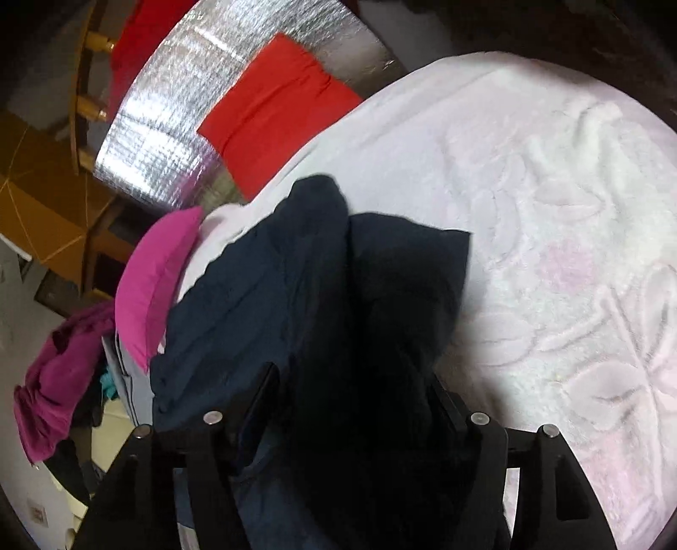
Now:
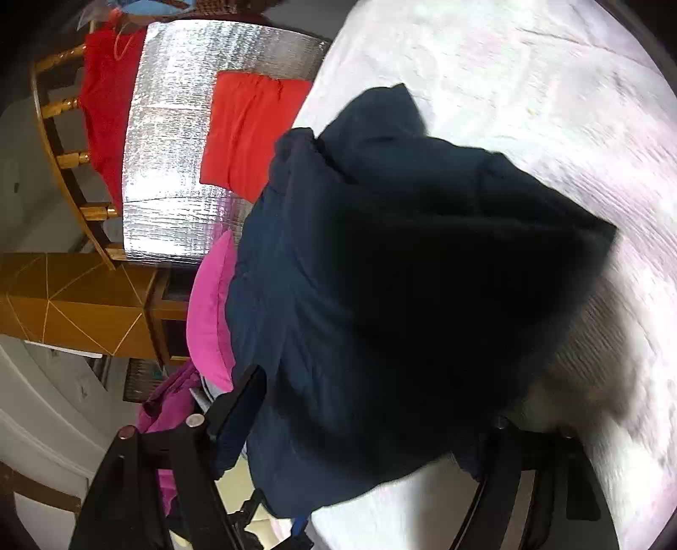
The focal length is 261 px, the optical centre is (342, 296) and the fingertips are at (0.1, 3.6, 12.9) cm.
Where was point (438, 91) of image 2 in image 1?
[500, 277]
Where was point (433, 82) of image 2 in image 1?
[501, 260]
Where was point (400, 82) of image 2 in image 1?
[468, 228]
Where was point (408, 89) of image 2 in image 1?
[472, 243]
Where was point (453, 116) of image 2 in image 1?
[496, 319]
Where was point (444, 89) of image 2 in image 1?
[506, 280]
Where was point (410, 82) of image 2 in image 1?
[479, 236]
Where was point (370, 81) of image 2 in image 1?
[434, 181]
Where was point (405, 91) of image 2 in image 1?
[467, 241]
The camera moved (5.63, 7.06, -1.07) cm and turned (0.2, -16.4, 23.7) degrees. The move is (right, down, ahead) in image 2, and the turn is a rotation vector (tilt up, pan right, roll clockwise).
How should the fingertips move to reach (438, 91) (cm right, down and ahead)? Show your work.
Match in image 1: (500, 277)
Lens distortion: large, but it mostly cancels out here
Without the rotation = (500, 277) rotated by (-0.2, 16.4, -23.7) degrees = (596, 178)
Shift in x = 596 - 438 = 158 px
Pixels from centre = 596 - 342 = 254 px
Depth = (focal length * move right - pixels from centre * move ahead) / shift = (261 * 5.63 - 254 * (-1.07)) / 158 = (1469.43 - (-271.78)) / 158 = 1741.21 / 158 = 11.0 cm
Right of the camera ≈ 5.7 cm
Down from the camera ≈ -12.1 cm
Offset = (right, down, depth) - fingertips = (5.7, -12.1, 11.0) - (0.1, 3.6, 12.9) = (5.6, -15.7, -1.9) cm
Between the fingers? no
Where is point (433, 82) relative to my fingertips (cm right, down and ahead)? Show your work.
Match in image 1: (501, 260)
Lens distortion: large, but it mostly cancels out here
Without the rotation = (501, 260) rotated by (-0.2, 16.4, -23.7) degrees = (588, 158)
Shift in x = 588 - 433 = 155 px
Pixels from centre = 588 - 342 = 246 px
Depth = (focal length * move right - pixels from centre * move ahead) / shift = (261 * 5.63 - 246 * (-1.07)) / 155 = (1469.43 - (-263.22)) / 155 = 1732.65 / 155 = 11.2 cm
Right of the camera ≈ 5.6 cm
Down from the camera ≈ -13.1 cm
Offset = (right, down, depth) - fingertips = (5.6, -13.1, 11.2) - (0.1, 3.6, 12.9) = (5.5, -16.7, -1.7) cm
Between the fingers? no
